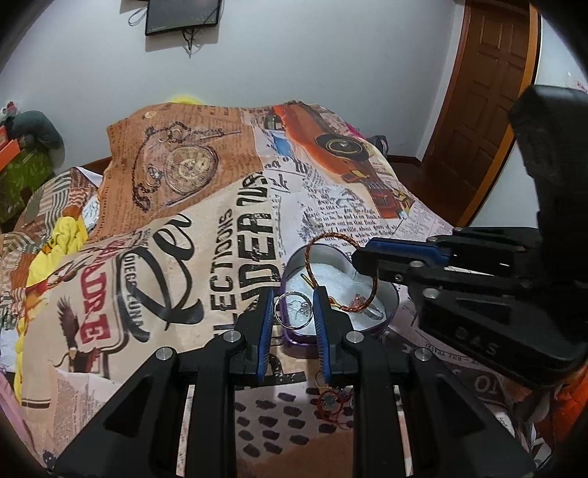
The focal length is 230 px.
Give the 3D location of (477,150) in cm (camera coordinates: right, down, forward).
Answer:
(147.4, -69.9, 127.4)

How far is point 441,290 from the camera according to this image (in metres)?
0.08

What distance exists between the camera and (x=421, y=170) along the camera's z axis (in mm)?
1940

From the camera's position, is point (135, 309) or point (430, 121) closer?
point (135, 309)

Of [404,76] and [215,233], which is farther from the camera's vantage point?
[404,76]

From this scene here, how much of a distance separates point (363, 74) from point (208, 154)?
1.40 metres

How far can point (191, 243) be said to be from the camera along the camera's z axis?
250 millimetres

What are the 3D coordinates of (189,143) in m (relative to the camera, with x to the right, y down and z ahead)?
(-0.247, -0.221, 0.460)

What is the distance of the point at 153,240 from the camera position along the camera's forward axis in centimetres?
22.4

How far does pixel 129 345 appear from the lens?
5.73 inches

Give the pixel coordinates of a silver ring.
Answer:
[293, 310]

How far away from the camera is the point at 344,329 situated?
86 millimetres

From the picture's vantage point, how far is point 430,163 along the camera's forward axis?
180.2 centimetres

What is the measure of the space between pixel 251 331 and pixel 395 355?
0.06 metres

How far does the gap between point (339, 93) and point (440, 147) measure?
1091 mm

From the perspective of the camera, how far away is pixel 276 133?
620mm

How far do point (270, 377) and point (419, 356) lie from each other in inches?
4.36

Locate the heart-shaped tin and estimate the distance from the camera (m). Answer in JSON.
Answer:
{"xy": [391, 294], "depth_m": 0.173}

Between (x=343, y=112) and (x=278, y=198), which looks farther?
(x=343, y=112)
